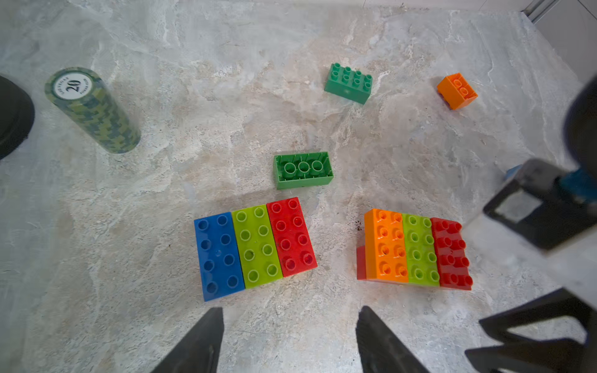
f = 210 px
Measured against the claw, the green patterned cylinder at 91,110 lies left.
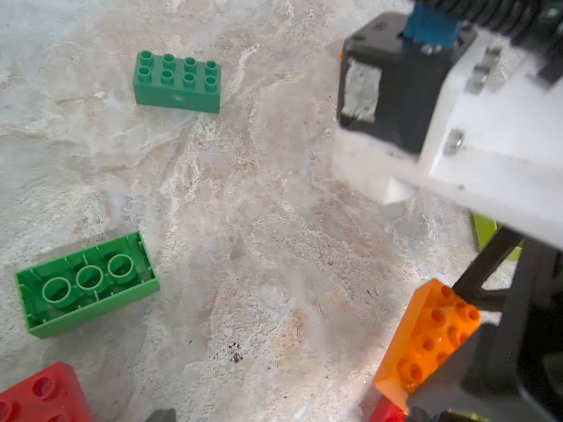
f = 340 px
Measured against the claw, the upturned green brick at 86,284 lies left.
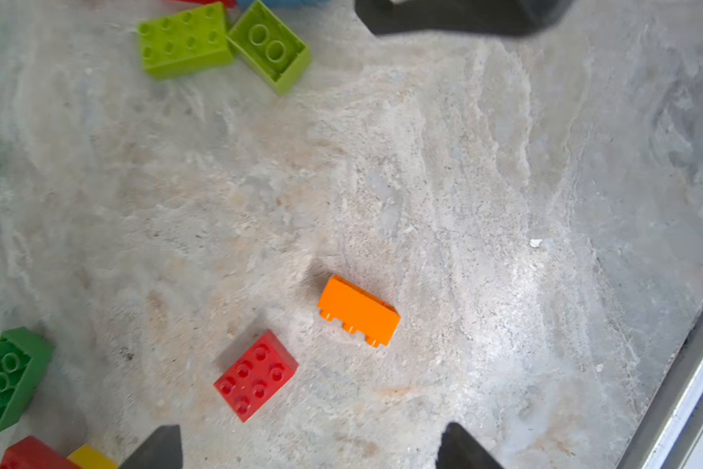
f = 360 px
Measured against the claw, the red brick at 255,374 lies left.
